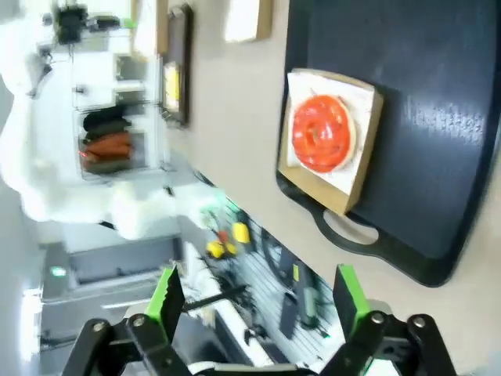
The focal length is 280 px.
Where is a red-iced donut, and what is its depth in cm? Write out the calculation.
Pixel: (321, 133)
Edge pixels: (322, 95), (322, 173)
Apparent size = 173 - 95 = 78 px
Actual size: about 9.3 cm
Distance = focal length * actual size / apparent size = 280 * 9.3 / 78 = 33.4 cm
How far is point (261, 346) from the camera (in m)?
0.871
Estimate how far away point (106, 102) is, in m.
3.623
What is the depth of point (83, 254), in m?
4.112
